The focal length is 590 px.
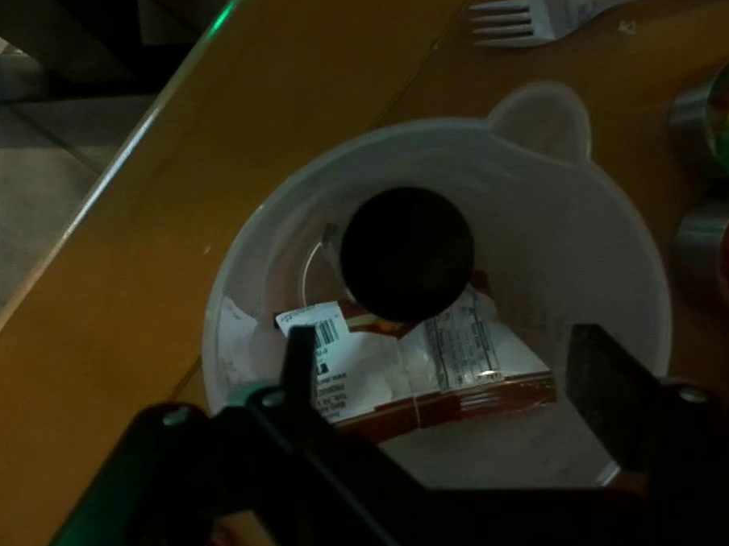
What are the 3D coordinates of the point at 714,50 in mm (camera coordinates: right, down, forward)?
(174, -111, 305)

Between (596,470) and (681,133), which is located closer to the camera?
(596,470)

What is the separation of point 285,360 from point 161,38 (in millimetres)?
1043

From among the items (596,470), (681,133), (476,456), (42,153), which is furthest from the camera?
(42,153)

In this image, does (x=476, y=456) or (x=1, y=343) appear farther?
(x=1, y=343)

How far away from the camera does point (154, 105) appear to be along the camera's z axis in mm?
269

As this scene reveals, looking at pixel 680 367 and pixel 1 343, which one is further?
pixel 680 367

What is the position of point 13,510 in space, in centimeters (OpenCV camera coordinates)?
(-16.7, 11.3, 27.4)

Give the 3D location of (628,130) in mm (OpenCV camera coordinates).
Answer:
(132, -72, 303)

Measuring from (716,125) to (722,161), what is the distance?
0.02 m

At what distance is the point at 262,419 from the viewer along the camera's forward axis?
113mm

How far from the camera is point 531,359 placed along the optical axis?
234 mm

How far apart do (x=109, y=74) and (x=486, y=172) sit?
87.5cm

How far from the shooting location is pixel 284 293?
273 mm

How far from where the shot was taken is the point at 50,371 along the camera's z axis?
0.27 metres

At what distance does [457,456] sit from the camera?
222mm

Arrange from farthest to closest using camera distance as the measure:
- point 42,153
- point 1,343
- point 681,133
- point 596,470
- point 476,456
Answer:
point 42,153
point 681,133
point 1,343
point 476,456
point 596,470

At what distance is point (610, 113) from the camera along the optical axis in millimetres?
301

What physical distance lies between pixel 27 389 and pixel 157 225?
0.10 metres

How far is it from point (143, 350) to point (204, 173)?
0.291 ft

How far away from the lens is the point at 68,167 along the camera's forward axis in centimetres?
108.0

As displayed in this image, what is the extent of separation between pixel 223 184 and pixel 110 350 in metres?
0.10

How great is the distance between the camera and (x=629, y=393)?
13.4 cm
